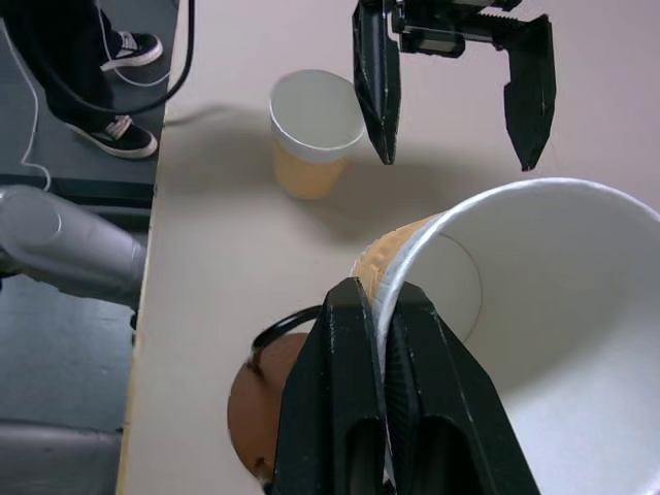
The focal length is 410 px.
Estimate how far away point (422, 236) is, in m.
0.075
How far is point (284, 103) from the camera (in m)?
0.288
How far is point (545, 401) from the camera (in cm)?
11.6
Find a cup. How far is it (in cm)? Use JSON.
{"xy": [317, 124], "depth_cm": 30.2}
